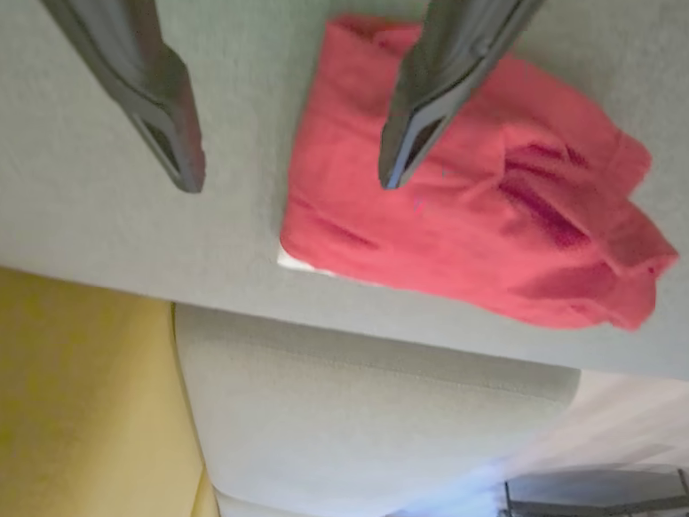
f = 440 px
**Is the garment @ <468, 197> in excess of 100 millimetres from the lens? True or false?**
true

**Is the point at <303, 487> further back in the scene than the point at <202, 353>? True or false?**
true

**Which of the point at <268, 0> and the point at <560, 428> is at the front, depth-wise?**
the point at <268, 0>

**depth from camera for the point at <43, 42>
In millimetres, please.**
193 millimetres

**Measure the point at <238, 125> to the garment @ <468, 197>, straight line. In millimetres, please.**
126 millimetres

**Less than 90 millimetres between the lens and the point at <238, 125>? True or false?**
false

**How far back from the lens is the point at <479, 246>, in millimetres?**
201 millimetres

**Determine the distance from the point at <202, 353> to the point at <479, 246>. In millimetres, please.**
495 millimetres

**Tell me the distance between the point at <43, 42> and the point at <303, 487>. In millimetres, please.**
1079 millimetres

